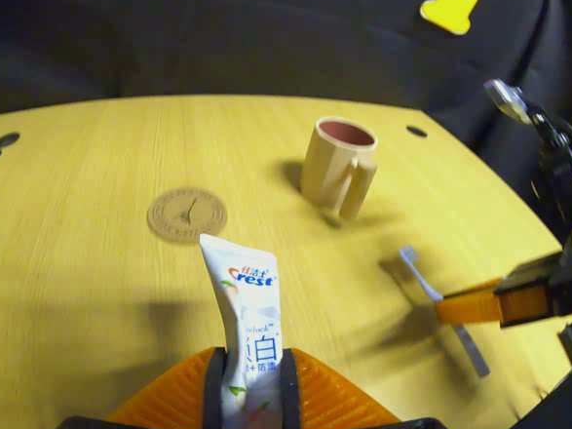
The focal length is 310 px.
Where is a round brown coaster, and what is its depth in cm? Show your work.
Position in the image: (186, 214)
Endpoints: (147, 215), (227, 215)
Apparent span = 227 − 147 = 80 px
Physical span ≈ 9.1 cm
Distance from the camera = focal length × physical span ÷ apparent span = 310 × 9.1 ÷ 80 = 35.3 cm
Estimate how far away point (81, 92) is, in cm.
48.8
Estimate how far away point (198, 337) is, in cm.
23.7
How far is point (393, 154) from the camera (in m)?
0.520
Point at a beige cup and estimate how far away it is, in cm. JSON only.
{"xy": [338, 164], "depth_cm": 34.0}
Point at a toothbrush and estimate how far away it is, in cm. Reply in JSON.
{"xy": [470, 345], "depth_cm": 24.1}
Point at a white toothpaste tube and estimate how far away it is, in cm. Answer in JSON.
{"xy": [248, 319], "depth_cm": 12.9}
